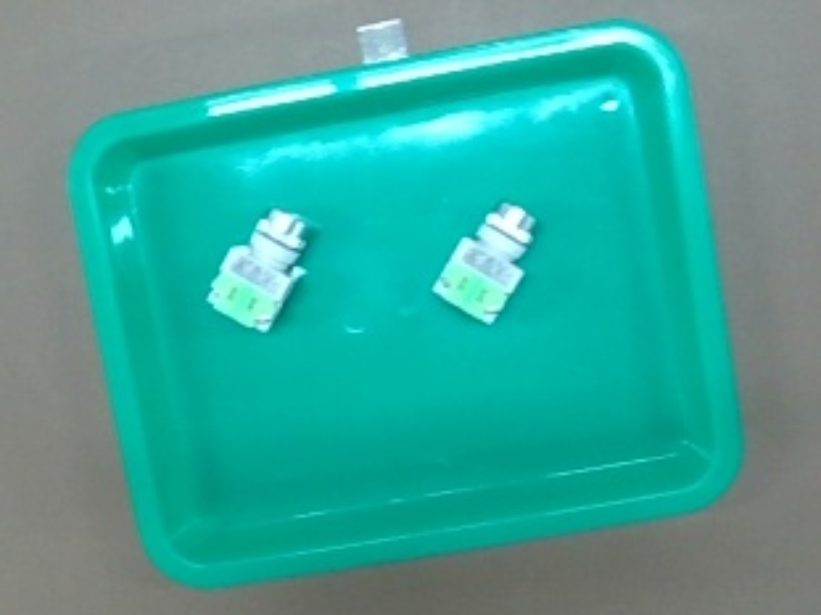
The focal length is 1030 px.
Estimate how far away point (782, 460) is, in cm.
57.2
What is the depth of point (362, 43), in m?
0.56
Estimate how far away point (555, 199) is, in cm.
56.5
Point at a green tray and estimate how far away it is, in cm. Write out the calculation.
Location: (413, 505)
Edge pixels: (104, 362), (715, 256)
Span in pixels = sqrt((715 - 104)^2 + (362 - 256)^2) = 620 px
Real span ≈ 33.2 cm
Distance = focal length * real span / span in pixels = 1030 * 33.2 / 620 = 55.2 cm
